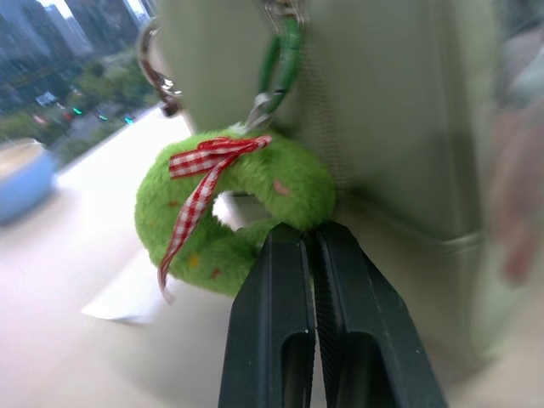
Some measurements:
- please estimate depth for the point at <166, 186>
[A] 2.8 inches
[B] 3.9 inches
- B
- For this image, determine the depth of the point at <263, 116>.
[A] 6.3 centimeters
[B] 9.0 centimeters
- B
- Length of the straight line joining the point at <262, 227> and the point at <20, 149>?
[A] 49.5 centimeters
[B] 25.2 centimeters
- A
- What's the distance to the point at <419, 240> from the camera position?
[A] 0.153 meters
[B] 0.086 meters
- B
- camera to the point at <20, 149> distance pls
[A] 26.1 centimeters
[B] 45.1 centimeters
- B
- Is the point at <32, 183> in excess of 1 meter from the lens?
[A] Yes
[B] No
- B
